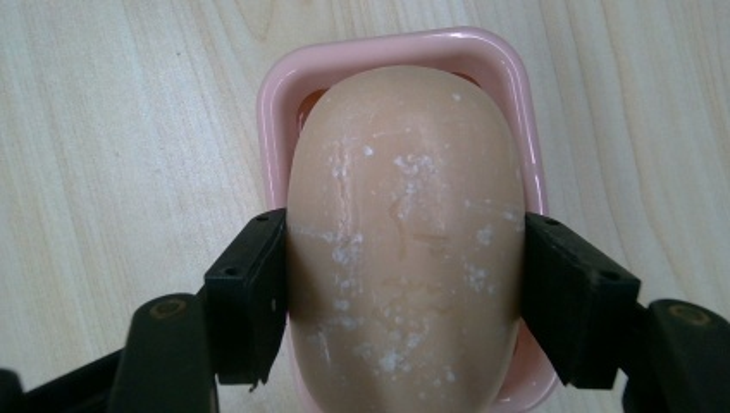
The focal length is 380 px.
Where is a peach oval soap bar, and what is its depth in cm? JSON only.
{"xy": [407, 207], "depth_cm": 7.2}
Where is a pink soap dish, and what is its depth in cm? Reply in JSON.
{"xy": [462, 50], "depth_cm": 11.6}
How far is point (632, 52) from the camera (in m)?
0.150
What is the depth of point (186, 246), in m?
0.145
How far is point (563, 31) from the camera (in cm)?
14.9
